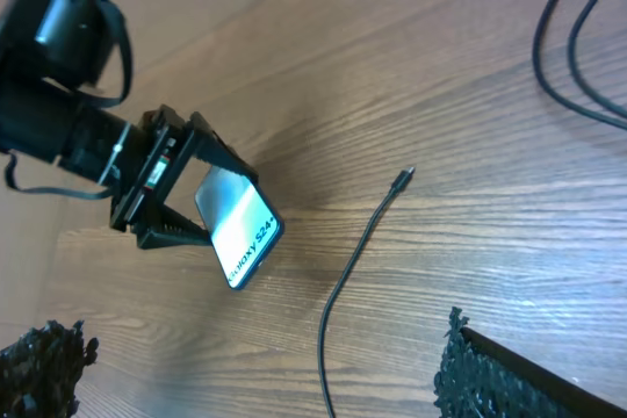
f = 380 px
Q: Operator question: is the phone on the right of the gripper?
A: no
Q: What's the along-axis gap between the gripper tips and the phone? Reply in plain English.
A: The approach depth from the fingertips to the phone is about 22.6 centimetres.
